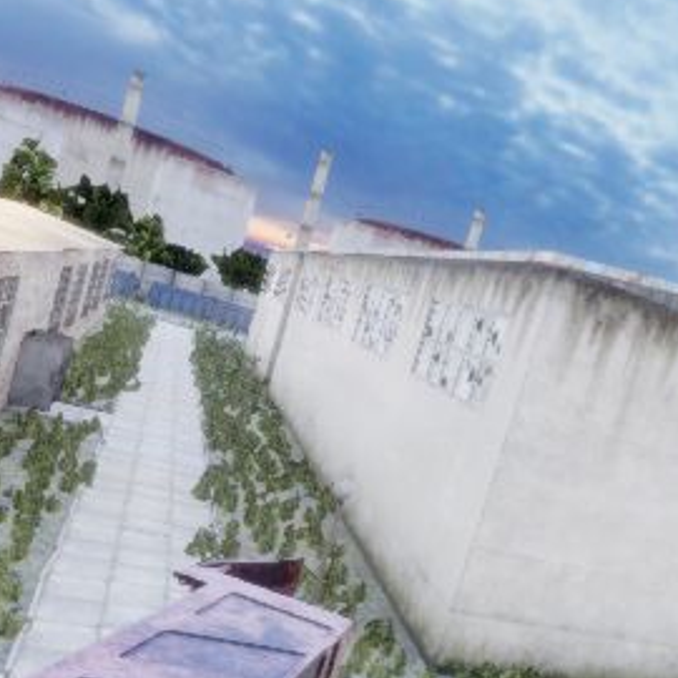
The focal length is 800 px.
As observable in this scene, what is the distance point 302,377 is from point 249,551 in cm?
1777

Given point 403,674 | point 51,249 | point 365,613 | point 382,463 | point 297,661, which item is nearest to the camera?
point 297,661

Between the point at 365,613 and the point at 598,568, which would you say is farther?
the point at 365,613

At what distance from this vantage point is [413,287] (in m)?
23.3

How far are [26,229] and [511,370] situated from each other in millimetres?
21947

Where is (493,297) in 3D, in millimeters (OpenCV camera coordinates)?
(3330, -832, 16962)

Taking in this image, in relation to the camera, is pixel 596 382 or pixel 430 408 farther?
pixel 430 408

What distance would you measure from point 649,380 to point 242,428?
62.2 feet

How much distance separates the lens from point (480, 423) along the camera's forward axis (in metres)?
15.7

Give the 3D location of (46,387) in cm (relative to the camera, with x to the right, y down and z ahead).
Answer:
(-878, 176, 2748)

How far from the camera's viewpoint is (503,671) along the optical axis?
1488 cm

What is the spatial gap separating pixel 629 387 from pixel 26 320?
19308 millimetres

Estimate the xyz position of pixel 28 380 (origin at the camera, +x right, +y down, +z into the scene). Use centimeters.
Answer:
(-923, 152, 2738)

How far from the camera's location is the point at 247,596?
8.21 m

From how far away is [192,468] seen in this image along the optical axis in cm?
2553

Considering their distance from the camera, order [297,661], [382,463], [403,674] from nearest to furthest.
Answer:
[297,661] < [403,674] < [382,463]

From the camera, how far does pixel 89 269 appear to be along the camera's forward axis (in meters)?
42.6

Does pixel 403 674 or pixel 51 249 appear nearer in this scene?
pixel 403 674

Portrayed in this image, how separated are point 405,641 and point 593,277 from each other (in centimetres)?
818

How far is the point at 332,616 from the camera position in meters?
8.17

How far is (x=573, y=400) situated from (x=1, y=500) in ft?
37.9

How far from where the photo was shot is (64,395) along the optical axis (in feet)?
100

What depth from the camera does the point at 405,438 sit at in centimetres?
2011
